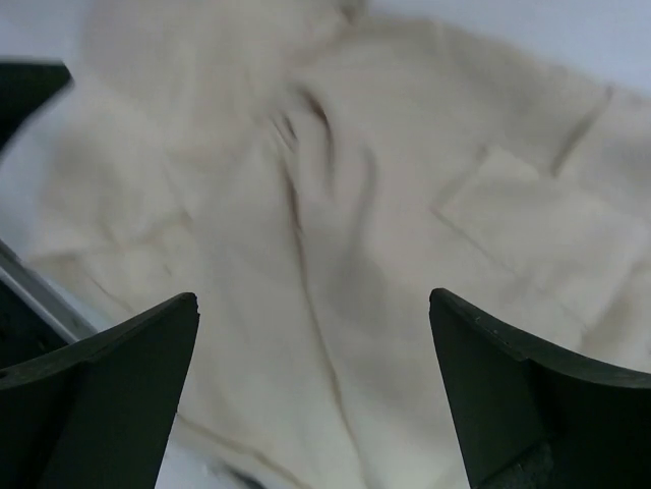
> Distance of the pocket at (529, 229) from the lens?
approx. 27.1cm
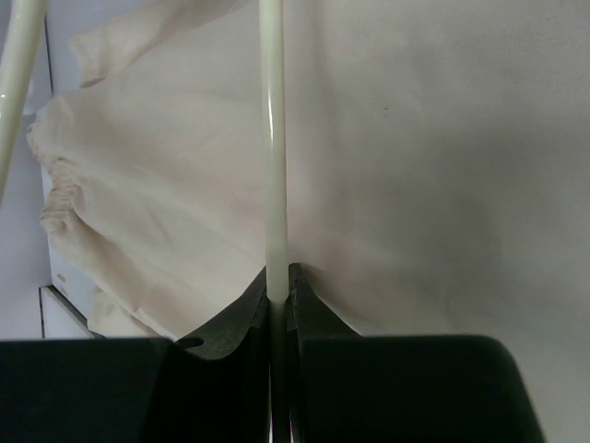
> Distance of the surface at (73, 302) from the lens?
approx. 48.5cm
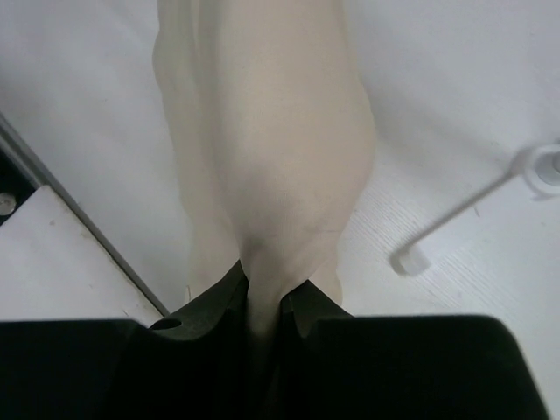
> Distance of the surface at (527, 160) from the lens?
approx. 36.0cm
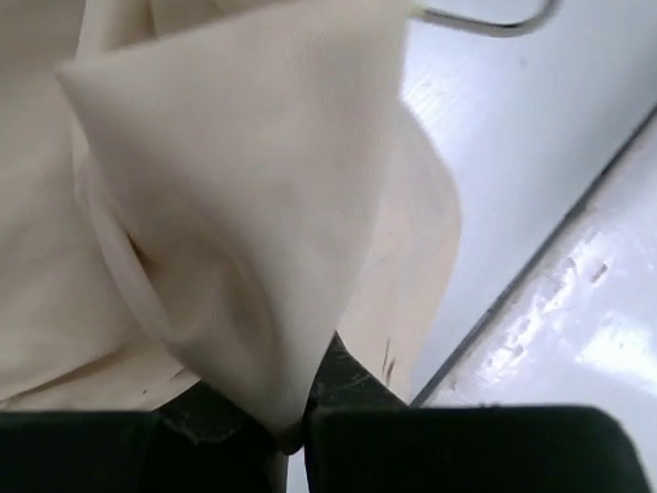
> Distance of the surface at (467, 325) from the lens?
approx. 39.2cm
